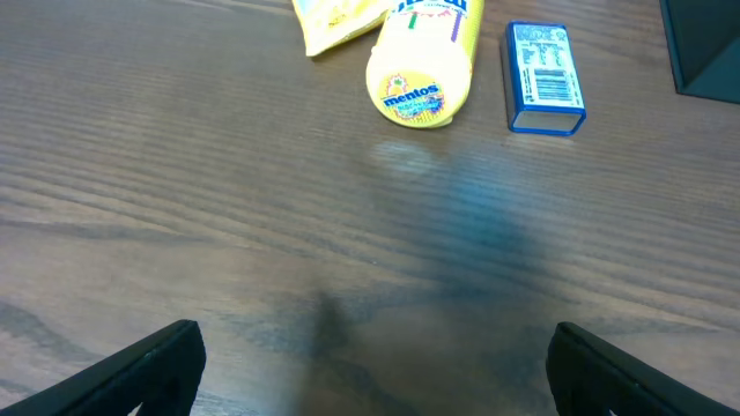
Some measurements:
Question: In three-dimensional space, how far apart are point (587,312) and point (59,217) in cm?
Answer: 27.5 cm.

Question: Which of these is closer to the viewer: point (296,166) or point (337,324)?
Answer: Point (337,324).

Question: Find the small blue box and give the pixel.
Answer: (544,79)

